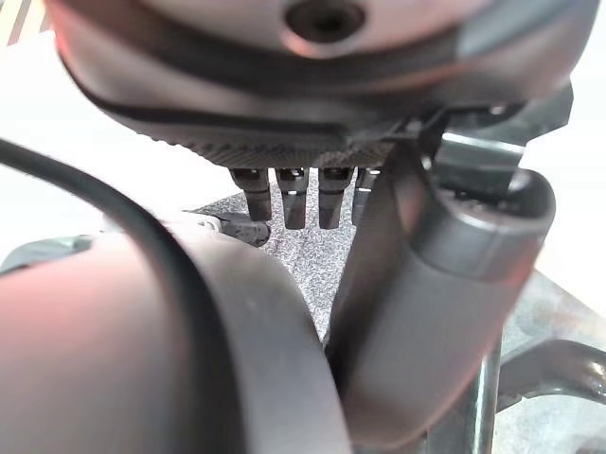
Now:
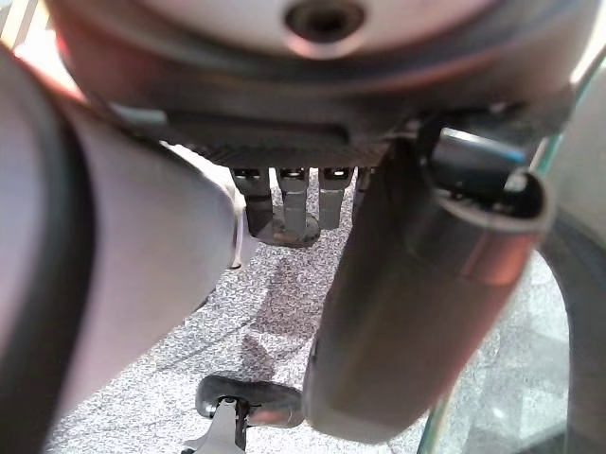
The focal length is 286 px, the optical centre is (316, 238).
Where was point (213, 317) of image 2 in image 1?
hidden
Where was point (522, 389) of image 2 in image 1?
hidden
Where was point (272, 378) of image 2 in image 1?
hidden
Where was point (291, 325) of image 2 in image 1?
hidden
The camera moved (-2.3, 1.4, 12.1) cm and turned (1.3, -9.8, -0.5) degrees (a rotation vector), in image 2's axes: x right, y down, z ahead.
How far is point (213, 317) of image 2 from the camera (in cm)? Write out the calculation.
Match in image 1: hidden, so can't triangulate
Depth by eye: about 51.9 cm
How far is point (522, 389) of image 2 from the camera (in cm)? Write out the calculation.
Match in image 1: hidden, so can't triangulate
Depth by eye: about 54.8 cm
